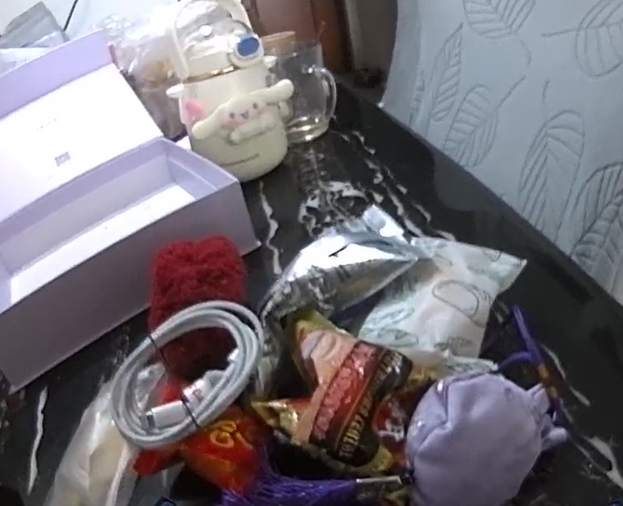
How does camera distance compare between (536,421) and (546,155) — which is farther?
(546,155)

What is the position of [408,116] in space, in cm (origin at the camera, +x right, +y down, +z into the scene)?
(12.9, -19.4, 68.4)

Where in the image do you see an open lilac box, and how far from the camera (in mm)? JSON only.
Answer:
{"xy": [90, 219], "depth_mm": 519}

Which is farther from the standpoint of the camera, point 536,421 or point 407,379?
point 407,379

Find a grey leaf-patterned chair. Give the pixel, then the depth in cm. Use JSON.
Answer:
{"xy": [557, 104], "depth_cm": 41.1}

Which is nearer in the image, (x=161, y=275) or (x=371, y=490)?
(x=371, y=490)

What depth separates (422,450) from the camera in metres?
0.15

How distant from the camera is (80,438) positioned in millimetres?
221

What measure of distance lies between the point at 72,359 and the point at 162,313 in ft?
0.47

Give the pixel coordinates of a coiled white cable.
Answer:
(193, 378)

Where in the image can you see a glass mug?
(311, 92)

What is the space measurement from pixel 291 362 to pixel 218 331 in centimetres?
3.8

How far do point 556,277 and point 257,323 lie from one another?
0.19 meters

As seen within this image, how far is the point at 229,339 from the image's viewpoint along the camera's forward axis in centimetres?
23.4

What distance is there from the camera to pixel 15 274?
477 millimetres

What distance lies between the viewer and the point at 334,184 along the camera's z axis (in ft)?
1.51

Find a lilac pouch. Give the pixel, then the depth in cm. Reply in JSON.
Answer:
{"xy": [471, 448], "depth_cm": 14.9}

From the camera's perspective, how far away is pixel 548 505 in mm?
167

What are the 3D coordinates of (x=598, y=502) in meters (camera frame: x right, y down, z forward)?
(0.115, 0.098, 0.162)

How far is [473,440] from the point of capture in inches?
5.86

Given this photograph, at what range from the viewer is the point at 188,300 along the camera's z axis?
0.771 ft

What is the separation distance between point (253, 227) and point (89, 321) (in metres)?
0.16
